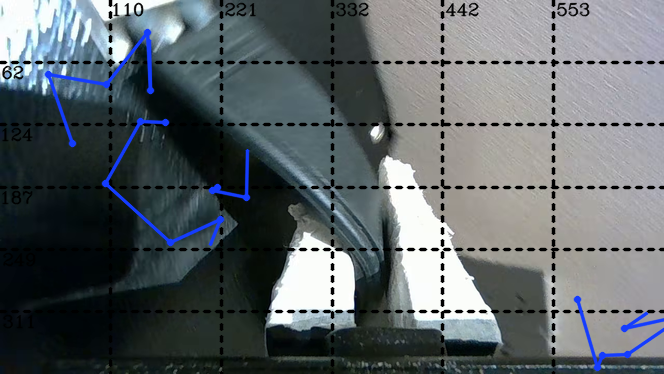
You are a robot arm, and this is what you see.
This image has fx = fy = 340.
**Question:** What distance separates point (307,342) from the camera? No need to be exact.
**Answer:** I'd say 0.07 m.

